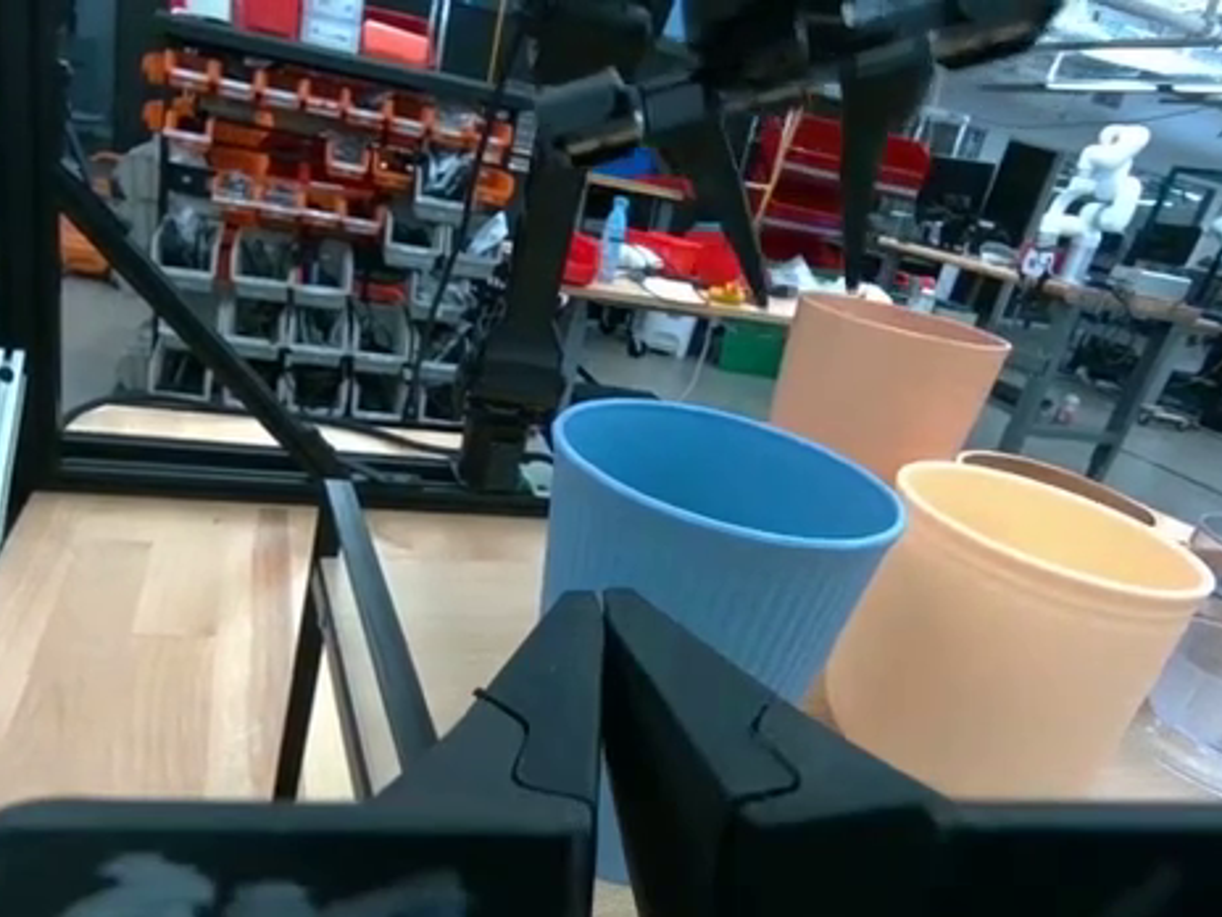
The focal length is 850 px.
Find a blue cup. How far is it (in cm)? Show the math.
Position in the image: (651, 512)
Edge pixels: (554, 480), (861, 592)
Apparent size = √((861 - 554)² + (592 - 480)²) = 327 px
Physical size ≈ 6.7 cm
Distance from the camera = focal length × physical size / apparent size = 850 × 6.7 / 327 = 17.4 cm
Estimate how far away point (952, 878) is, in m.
0.035
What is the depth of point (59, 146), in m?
0.541
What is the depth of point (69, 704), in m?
0.435
